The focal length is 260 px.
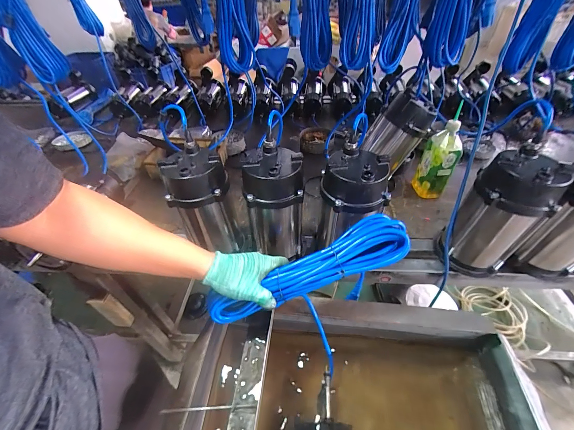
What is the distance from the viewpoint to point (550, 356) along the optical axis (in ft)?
3.15

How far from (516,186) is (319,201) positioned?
45.5 centimetres

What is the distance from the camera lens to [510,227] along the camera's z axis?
0.48 meters

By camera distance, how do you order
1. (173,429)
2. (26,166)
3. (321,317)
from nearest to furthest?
(26,166), (173,429), (321,317)

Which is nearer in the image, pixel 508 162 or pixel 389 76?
pixel 508 162

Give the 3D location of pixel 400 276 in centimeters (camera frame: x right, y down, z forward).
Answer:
(26.7, 14.6, 61.3)

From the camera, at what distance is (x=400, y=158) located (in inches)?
28.91

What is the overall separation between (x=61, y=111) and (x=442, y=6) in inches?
56.75

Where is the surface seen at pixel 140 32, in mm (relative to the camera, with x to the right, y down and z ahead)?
(-513, -639, 912)

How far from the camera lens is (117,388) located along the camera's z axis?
1.511 feet

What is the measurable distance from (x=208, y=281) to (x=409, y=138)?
23.15 inches

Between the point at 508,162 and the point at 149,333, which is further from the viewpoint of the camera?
the point at 149,333

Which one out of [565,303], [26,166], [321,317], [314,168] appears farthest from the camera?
[565,303]

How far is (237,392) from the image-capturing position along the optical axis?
442 mm

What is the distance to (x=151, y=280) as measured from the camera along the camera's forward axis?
144.0 cm

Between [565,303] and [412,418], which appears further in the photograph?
[565,303]

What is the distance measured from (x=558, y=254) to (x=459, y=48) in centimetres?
49.7

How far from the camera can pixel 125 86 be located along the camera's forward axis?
1.29 m

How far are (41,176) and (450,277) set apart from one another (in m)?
0.76

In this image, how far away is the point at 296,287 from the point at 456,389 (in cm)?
43.3

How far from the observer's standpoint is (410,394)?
22.15 inches

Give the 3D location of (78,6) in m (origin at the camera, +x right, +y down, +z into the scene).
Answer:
(-0.688, -0.686, 0.859)

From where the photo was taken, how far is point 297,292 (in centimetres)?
44.8
